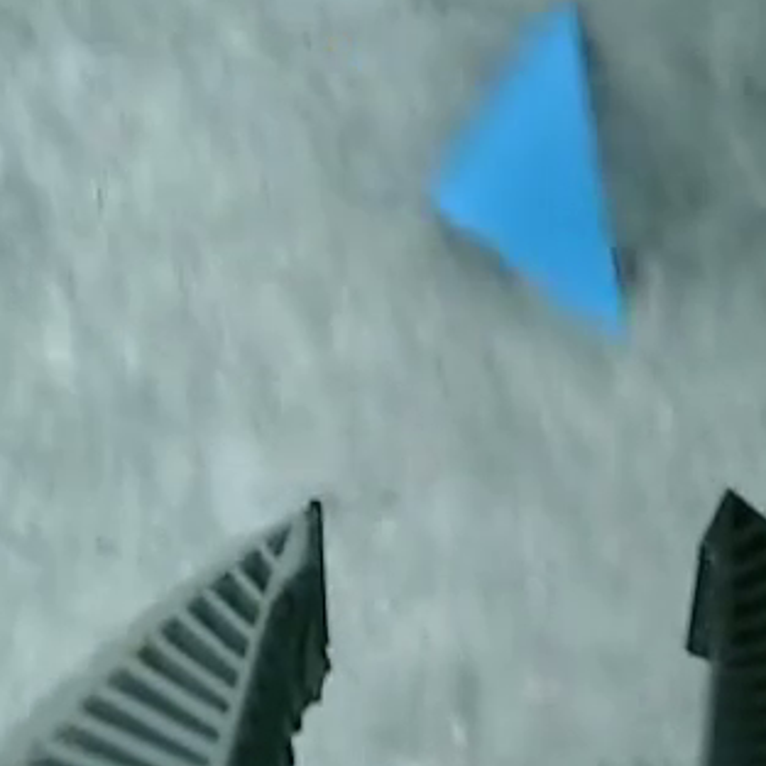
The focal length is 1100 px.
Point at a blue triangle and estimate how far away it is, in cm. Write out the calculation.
Pixel: (544, 177)
Edges: (432, 192), (599, 167)
Span in the image = √((599 - 432)² + (192 - 167)²) = 169 px
Real span ≈ 2.8 cm
Distance from the camera = focal length × real span / span in the image = 1100 × 2.8 / 169 = 18.2 cm
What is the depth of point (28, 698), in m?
0.220
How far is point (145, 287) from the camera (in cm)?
19.4
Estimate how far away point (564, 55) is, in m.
0.176
